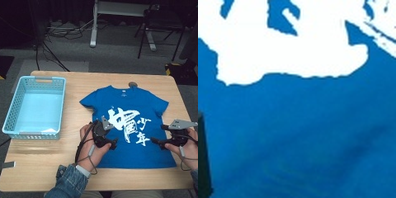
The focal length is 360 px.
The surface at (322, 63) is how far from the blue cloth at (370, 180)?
about 6.5 cm
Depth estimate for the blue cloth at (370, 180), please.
about 14.6 cm
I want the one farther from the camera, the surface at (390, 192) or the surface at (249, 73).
the surface at (249, 73)
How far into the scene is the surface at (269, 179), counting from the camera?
about 15.0 cm
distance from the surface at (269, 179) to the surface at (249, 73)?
about 5.7 cm
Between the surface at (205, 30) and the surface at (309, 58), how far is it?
about 5.9 cm
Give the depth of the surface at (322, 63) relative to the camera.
about 18.1 cm
